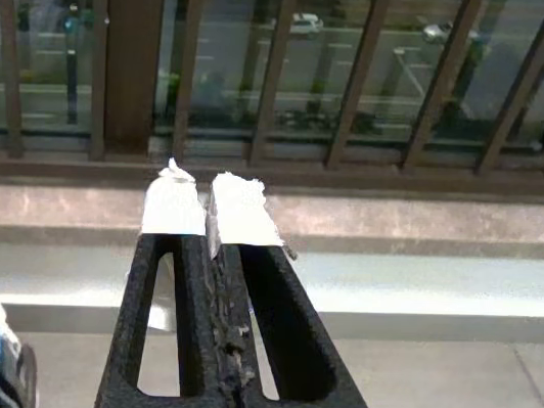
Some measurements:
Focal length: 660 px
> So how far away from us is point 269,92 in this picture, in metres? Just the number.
0.976
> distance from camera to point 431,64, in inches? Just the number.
40.3
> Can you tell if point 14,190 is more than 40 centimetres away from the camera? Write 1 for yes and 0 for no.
1
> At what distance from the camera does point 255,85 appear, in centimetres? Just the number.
99.6
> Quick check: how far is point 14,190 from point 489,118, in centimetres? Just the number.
74.6
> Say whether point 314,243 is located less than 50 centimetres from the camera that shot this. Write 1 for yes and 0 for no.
0
